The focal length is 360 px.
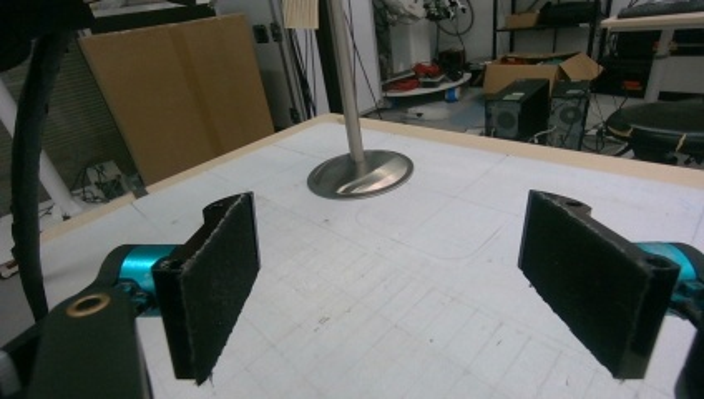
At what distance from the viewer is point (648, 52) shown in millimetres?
2187

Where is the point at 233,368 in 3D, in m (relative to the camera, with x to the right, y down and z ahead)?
(-0.084, 0.121, 0.256)

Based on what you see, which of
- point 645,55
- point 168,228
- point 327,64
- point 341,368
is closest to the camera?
point 341,368

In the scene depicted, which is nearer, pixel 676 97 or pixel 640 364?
pixel 640 364

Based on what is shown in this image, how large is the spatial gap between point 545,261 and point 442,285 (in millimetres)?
212

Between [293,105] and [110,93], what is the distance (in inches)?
43.14

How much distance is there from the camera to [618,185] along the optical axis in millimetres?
377

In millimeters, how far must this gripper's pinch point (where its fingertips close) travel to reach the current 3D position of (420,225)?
269

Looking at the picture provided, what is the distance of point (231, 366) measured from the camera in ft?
0.844

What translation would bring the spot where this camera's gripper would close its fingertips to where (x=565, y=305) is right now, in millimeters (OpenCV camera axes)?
(41, 18, -29)

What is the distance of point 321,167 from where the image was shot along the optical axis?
0.536m

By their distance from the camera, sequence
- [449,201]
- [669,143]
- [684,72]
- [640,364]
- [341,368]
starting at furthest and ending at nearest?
1. [684,72]
2. [669,143]
3. [449,201]
4. [341,368]
5. [640,364]

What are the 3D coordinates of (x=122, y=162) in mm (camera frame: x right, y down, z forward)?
(-1450, -233, 2265)

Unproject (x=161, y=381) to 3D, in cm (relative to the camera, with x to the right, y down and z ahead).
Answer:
(-13.6, 13.0, 25.6)

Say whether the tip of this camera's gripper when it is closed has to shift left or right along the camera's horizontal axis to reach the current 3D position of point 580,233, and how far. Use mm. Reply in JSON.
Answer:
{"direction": "right", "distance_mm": 40}

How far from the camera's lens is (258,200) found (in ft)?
1.581

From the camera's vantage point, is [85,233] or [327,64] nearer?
[85,233]

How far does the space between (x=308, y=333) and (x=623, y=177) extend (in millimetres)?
371

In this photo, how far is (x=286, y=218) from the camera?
429 millimetres

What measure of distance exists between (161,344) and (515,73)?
2.587m

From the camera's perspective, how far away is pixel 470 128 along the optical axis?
234.9 cm

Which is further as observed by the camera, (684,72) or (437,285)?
(684,72)

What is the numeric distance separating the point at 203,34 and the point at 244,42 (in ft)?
0.752

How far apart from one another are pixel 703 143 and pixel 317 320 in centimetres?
106.2

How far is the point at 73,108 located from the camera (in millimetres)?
2055

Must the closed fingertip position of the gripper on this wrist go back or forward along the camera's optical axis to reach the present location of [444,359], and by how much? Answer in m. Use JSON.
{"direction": "forward", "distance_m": 0.123}

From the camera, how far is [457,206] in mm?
391
